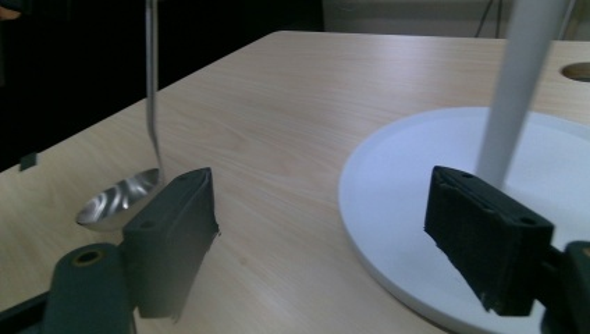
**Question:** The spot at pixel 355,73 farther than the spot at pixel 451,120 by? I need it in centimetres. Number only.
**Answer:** 15.0

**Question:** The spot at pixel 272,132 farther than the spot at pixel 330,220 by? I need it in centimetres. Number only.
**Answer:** 11.6

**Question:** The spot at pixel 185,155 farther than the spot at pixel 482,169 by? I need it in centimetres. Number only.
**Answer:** 14.7

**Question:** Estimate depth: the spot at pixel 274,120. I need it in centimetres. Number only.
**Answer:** 36.4

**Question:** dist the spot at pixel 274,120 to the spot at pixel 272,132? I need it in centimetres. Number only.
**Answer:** 2.8

